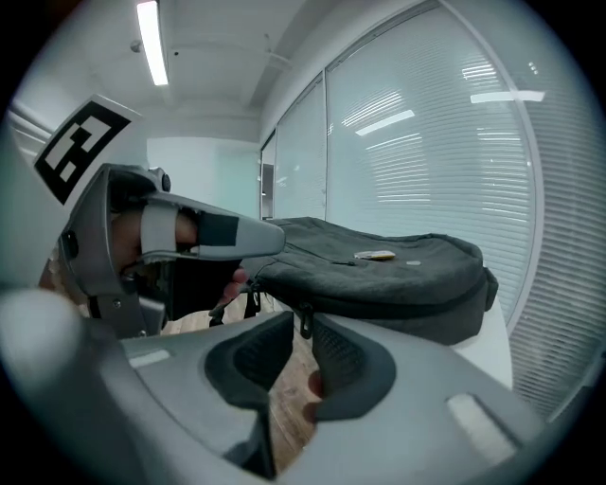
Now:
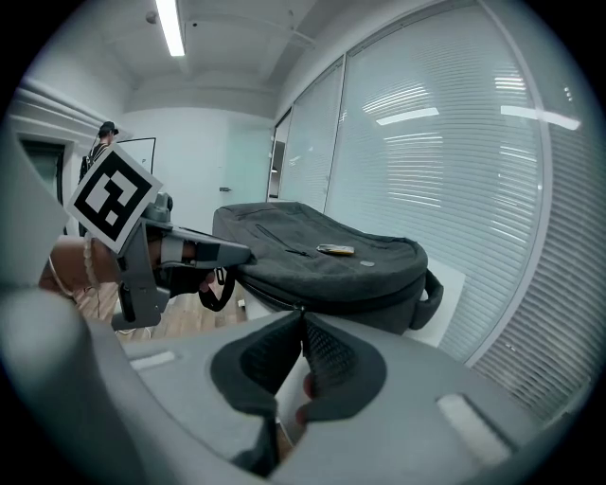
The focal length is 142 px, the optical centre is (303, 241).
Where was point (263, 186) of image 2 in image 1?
[256, 209]
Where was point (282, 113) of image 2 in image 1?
[267, 135]
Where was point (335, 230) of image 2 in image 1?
[357, 238]
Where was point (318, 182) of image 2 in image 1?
[314, 197]
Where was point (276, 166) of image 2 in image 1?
[266, 188]
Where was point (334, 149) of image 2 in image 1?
[326, 162]
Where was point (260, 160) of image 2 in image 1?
[250, 184]
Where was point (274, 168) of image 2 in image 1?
[263, 191]
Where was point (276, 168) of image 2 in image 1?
[264, 190]
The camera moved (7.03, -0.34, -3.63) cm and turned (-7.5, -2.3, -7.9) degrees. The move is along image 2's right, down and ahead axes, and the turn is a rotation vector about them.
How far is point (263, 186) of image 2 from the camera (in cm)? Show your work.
Same point in image 1: (256, 209)
Lens distortion: small
Without the rotation = (256, 209) rotated by (7.5, 2.3, 7.9) degrees = (267, 183)
Shift in x = 267 - 263 = 4 px, too small to triangulate
Depth by eye: about 270.0 cm
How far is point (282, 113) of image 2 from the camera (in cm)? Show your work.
Same point in image 1: (267, 135)
Lens distortion: too large to triangulate
Depth by eye: about 196.1 cm
